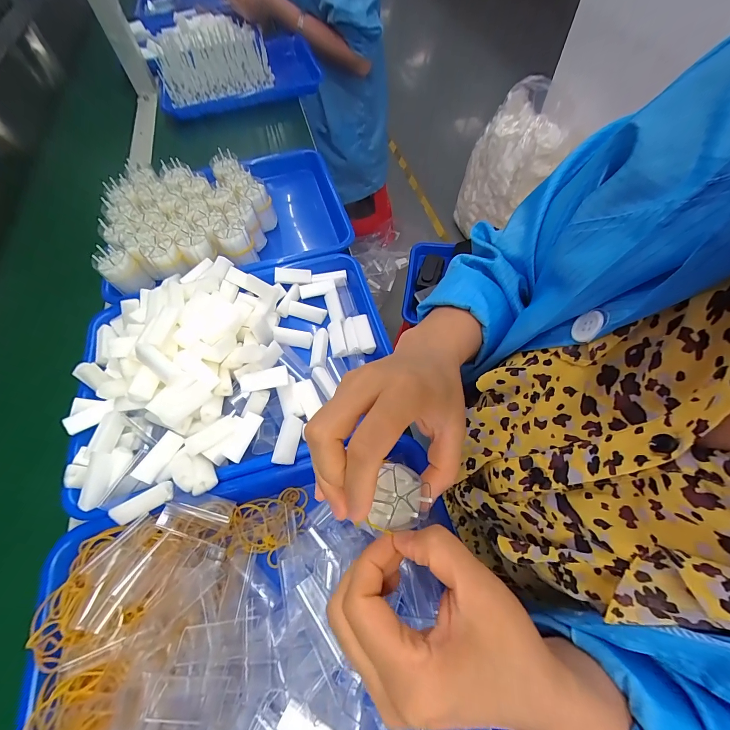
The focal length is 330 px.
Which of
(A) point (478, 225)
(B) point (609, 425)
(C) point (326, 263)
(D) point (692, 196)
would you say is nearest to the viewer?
(D) point (692, 196)

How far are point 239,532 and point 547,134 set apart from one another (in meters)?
1.30

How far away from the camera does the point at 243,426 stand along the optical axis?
31.3 cm

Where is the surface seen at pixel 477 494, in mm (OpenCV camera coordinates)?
(89, 102, 263)

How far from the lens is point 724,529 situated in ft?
0.50

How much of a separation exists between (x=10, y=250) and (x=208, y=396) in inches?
48.88

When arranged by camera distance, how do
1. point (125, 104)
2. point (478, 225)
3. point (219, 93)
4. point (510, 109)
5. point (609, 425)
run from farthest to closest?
point (510, 109)
point (125, 104)
point (219, 93)
point (478, 225)
point (609, 425)

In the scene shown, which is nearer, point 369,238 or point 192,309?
point 192,309

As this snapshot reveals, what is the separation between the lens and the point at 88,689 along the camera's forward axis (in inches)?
9.10

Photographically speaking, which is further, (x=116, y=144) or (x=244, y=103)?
(x=116, y=144)

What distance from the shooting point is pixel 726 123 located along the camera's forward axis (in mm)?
145

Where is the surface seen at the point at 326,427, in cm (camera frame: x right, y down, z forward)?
(-1.9, 3.1, 16.5)

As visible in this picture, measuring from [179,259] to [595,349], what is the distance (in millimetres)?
450

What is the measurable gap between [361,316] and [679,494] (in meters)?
0.30

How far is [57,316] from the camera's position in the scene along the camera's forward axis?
3.683 ft

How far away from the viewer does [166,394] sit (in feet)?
1.00

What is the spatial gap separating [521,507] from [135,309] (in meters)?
0.42

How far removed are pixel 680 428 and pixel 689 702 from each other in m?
0.15

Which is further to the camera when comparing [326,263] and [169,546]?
[326,263]

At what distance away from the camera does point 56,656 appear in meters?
0.24

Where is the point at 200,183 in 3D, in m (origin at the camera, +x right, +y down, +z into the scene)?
(-0.233, -0.257, 0.475)

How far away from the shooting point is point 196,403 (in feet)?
1.03

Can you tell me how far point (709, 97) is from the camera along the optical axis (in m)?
0.15
